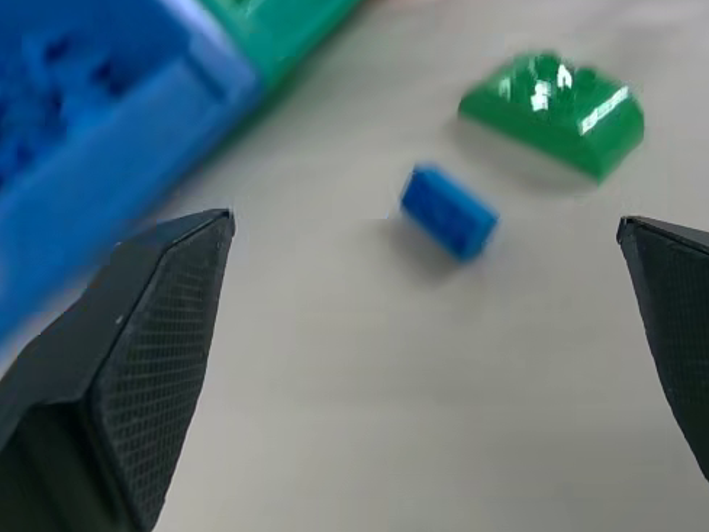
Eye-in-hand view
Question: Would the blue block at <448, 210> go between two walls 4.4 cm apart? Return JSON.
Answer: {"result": true}

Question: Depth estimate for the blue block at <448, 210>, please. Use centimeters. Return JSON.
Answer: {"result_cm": 17.4}

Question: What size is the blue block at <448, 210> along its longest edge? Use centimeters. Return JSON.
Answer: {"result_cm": 3.2}

